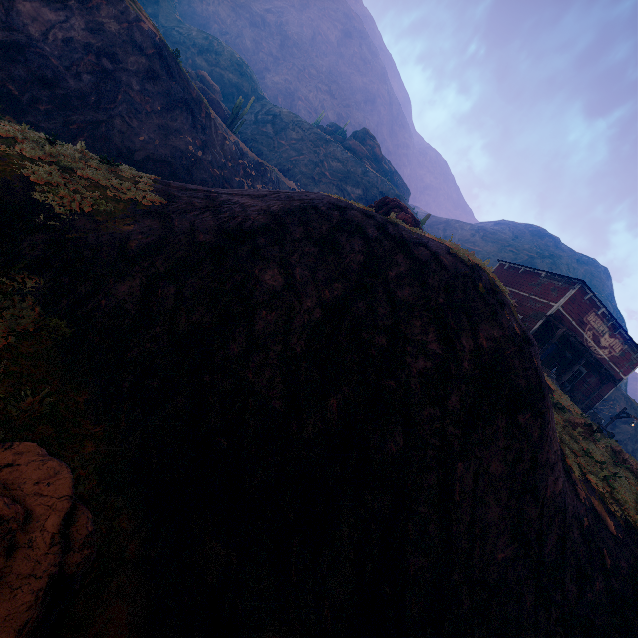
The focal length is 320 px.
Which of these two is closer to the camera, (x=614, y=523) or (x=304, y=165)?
(x=614, y=523)

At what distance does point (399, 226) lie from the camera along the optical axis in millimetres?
12727

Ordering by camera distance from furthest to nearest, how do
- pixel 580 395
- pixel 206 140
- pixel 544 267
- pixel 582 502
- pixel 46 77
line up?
pixel 544 267
pixel 206 140
pixel 580 395
pixel 46 77
pixel 582 502

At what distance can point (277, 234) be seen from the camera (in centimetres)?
1103

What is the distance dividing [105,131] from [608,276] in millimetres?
85129

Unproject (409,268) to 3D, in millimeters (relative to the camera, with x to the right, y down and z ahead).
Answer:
(2908, -1623, 10281)

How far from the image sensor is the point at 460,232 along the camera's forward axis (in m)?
67.1

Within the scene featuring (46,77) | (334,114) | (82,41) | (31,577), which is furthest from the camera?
(334,114)

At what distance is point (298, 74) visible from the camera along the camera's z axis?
75.4 meters

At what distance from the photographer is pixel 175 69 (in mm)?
25734

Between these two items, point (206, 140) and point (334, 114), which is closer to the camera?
point (206, 140)

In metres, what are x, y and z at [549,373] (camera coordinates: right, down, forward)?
(14.48, 3.41, 20.02)

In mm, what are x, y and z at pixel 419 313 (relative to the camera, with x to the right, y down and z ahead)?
(2854, -156, 9086)

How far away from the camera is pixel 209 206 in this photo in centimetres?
1224

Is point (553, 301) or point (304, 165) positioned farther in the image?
point (304, 165)

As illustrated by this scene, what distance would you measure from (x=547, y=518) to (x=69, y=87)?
29213 mm

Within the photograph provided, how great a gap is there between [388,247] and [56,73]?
72.5ft

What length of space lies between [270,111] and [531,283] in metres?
51.6

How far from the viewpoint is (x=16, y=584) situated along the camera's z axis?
2.64 meters

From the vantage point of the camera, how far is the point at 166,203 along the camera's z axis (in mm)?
11523

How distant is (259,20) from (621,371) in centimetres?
9691

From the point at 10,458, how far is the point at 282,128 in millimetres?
58514

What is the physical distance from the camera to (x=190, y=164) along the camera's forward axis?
24.4m
